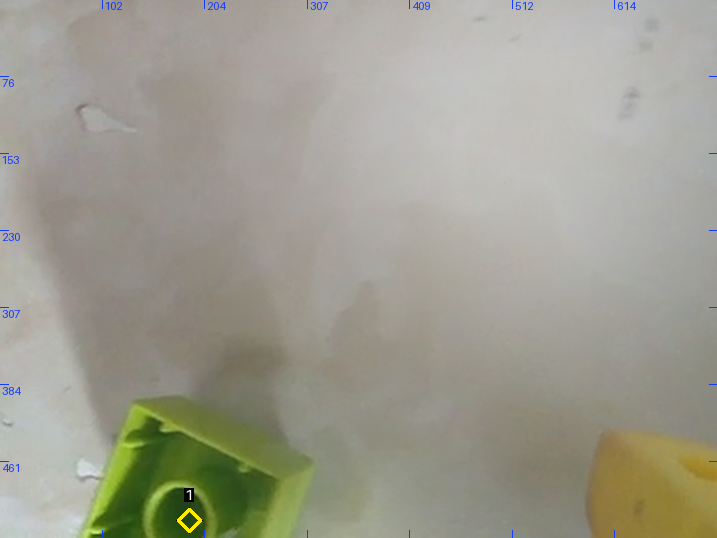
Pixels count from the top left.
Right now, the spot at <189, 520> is 6.0 centimeters from the gripper tips.
